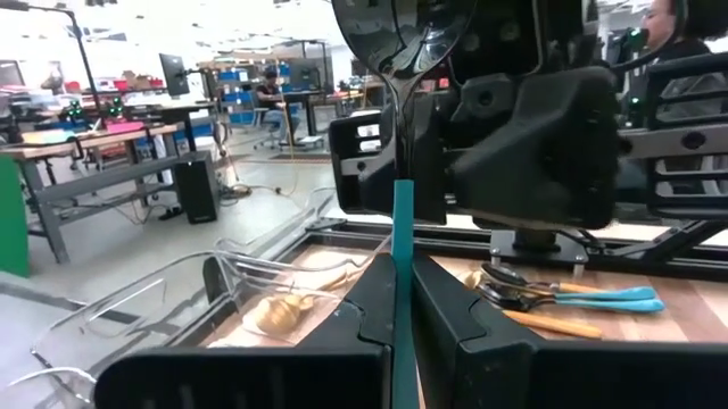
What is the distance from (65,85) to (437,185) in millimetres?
5185

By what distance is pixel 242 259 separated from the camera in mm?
427

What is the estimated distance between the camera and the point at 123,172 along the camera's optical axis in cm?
323.4

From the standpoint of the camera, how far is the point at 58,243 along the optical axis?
2.649 meters

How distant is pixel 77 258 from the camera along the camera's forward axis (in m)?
2.687

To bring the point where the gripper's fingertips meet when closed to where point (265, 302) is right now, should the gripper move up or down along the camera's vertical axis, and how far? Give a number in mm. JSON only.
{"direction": "down", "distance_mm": 94}

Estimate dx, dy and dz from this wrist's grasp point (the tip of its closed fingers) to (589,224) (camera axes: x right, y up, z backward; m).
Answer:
(0.073, 0.013, -0.026)

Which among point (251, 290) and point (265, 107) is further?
point (265, 107)

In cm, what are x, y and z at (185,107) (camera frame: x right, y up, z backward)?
(-184.9, 102.8, -375.7)

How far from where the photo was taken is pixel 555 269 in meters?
0.510

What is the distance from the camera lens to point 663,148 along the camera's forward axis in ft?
0.453

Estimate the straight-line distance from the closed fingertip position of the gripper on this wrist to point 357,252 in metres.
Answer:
0.496

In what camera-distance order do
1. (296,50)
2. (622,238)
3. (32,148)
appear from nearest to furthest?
1. (622,238)
2. (32,148)
3. (296,50)

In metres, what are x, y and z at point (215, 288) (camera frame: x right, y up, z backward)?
(-0.206, -0.110, -0.501)

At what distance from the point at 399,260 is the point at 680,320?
1.519ft

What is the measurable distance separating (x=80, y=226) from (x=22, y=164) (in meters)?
1.026

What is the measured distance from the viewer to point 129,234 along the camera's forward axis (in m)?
3.101

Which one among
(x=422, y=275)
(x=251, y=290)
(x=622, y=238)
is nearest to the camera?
(x=422, y=275)

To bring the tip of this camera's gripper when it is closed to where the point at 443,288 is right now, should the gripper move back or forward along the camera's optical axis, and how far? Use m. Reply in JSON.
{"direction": "back", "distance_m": 0.029}

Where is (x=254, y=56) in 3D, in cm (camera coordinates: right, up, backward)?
(-156.4, 211.3, -511.9)

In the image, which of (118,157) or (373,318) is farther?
(118,157)

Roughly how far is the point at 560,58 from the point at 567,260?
0.406 meters

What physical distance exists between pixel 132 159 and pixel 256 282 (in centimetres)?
386.7

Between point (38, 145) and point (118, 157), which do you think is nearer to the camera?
point (38, 145)

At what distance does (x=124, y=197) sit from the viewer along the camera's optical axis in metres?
3.432

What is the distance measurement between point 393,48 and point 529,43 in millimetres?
86

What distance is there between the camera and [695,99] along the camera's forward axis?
0.469ft
